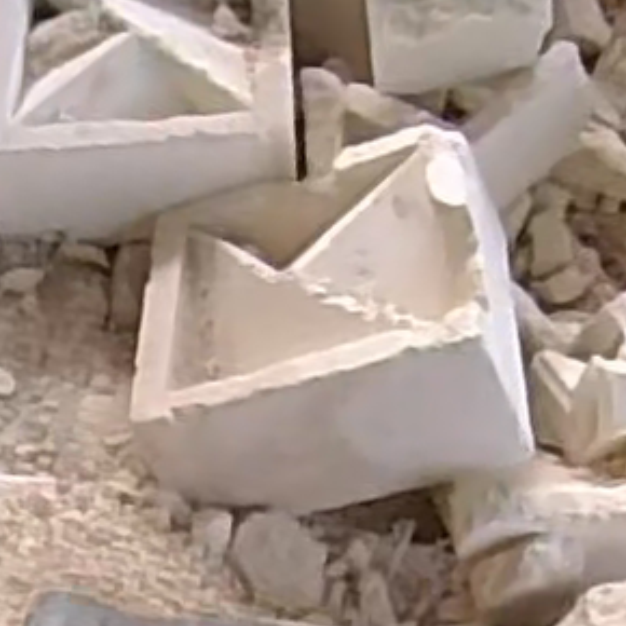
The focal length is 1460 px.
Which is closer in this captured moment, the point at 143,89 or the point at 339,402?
the point at 339,402

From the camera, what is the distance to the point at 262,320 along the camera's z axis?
0.857 m

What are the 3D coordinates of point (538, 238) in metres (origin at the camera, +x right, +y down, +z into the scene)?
(0.152, -0.050, 1.023)

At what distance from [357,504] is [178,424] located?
0.119 metres

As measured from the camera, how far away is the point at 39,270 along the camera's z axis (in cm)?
95.4

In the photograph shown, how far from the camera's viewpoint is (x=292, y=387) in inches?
30.45

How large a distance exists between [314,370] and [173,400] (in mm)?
82

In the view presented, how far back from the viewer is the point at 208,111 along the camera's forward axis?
92.3 centimetres

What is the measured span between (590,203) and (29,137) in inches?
15.86

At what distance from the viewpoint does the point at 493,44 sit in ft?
3.014

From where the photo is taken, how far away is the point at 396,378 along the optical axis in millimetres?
764

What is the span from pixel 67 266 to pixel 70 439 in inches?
5.84

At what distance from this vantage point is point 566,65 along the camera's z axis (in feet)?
3.145

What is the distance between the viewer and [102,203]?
3.048 feet

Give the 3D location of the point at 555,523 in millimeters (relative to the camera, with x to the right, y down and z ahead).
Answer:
(126, 110, 778)

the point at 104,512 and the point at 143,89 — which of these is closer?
the point at 104,512

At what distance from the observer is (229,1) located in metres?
1.005

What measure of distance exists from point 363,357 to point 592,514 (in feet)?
0.478

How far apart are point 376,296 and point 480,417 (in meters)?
0.095

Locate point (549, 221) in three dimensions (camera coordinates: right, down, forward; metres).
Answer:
(0.159, -0.061, 1.023)
